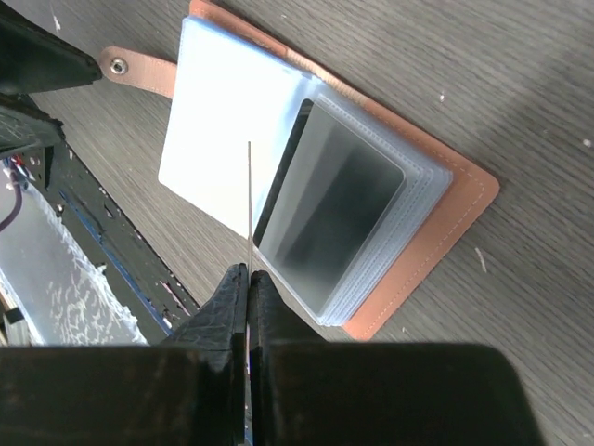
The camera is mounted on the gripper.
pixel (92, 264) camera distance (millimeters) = 392
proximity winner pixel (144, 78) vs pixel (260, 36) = pixel (260, 36)
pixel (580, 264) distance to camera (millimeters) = 137
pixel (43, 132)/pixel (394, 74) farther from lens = pixel (43, 132)
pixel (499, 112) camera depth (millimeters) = 137
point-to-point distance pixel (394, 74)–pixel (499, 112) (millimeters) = 39
